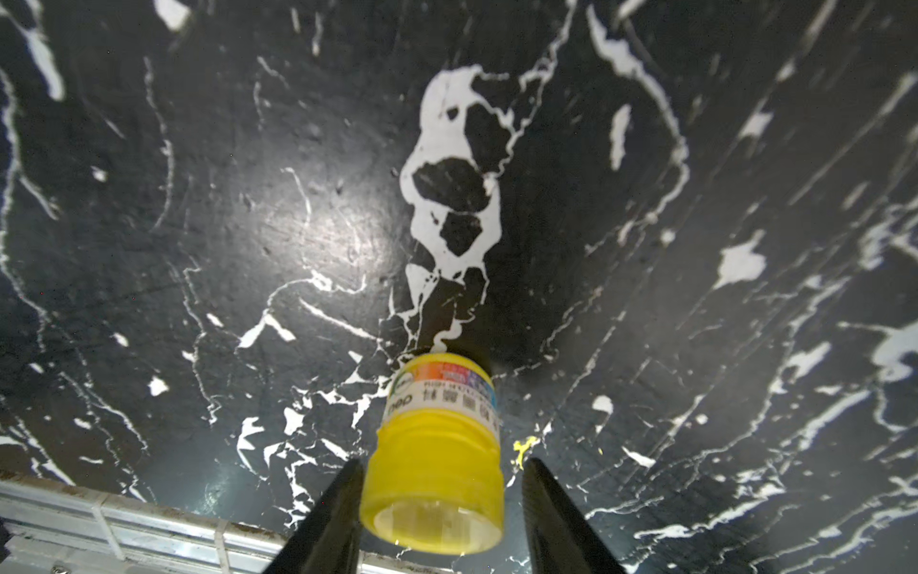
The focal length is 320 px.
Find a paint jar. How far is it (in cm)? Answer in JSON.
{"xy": [431, 503], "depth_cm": 6.9}
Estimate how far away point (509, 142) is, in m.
0.068
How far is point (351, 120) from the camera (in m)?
0.068
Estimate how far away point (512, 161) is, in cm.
7.0
